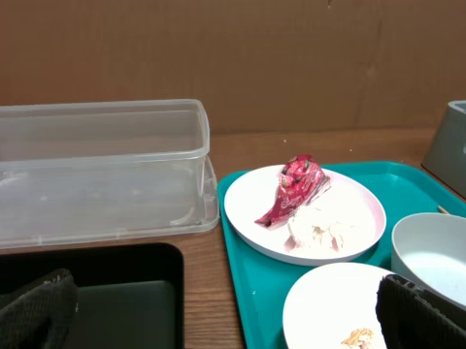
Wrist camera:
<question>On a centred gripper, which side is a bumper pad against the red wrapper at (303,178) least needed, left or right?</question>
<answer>Left</answer>
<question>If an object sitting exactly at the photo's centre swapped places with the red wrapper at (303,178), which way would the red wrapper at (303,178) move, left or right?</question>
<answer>Left</answer>
